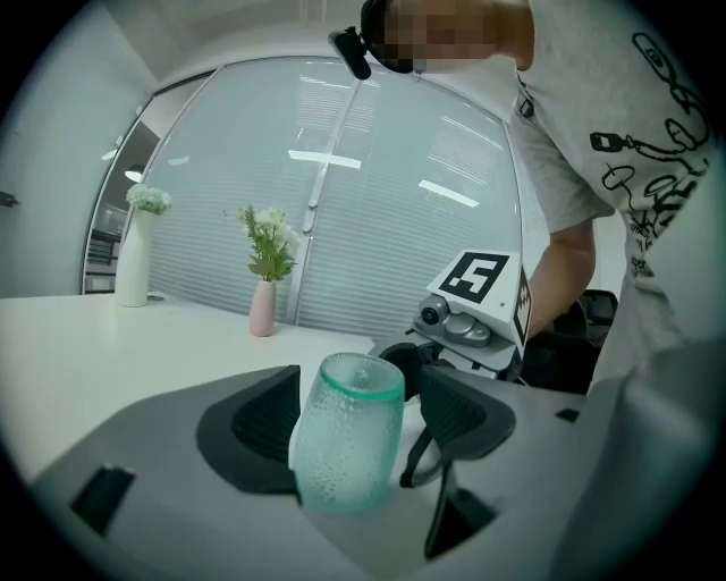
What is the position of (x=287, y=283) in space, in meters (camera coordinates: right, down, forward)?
(-0.262, -0.016, 0.569)

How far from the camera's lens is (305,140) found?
0.584 m

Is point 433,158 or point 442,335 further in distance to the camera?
point 433,158

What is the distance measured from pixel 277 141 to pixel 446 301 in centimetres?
89.6

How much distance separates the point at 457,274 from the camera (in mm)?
162

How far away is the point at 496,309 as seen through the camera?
0.353 feet

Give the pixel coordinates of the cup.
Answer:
(346,437)

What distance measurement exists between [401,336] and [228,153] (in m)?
0.985

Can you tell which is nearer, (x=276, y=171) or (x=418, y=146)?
(x=276, y=171)

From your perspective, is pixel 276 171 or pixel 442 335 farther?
pixel 276 171

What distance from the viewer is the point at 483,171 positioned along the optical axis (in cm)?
72.1

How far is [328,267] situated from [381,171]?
0.461 metres

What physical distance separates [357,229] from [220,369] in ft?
1.875

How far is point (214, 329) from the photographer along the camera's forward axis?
0.320 meters

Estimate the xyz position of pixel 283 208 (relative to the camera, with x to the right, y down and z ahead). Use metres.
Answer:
(-0.297, -0.297, 0.572)

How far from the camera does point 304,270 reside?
0.583 m

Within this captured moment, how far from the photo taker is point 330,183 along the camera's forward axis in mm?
601

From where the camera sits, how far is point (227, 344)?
0.941 ft
